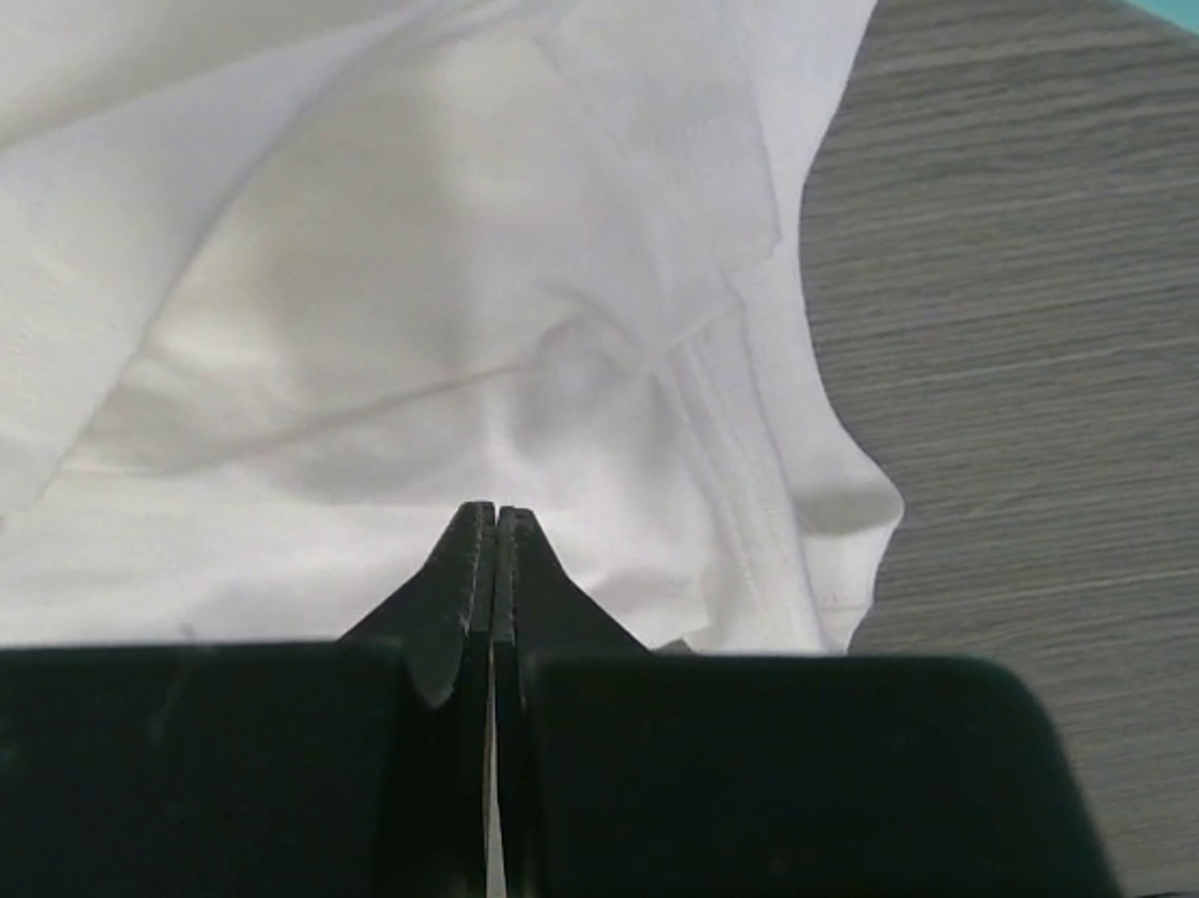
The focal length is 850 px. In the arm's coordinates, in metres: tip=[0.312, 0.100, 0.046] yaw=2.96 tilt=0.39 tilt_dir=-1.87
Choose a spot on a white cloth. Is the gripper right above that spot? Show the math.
White cloth: at (259, 240)
Spot straight below the gripper: (494, 458)
Offset right in the picture ≈ -0.041 m
Offset up in the picture ≈ 0.044 m
Picture right, in the arm's axes = (cos(yaw), sin(yaw)) = (cos(2.96), sin(2.96)) = (-0.984, 0.181)
Picture up, in the arm's axes = (-sin(yaw), cos(yaw)) = (-0.181, -0.984)
Move = offset right × picture right + offset up × picture up = -0.041 × (-0.984, 0.181) + 0.044 × (-0.181, -0.984) = (0.032, -0.051) m
Goal = tip + move = (0.312, 0.100) + (0.032, -0.051) = (0.344, 0.049) m
Length of the move = √(0.032² + (-0.051)²) = 0.060 m
Lined up (within 0.02 m)? 0.060 ≥ 0.02, so no
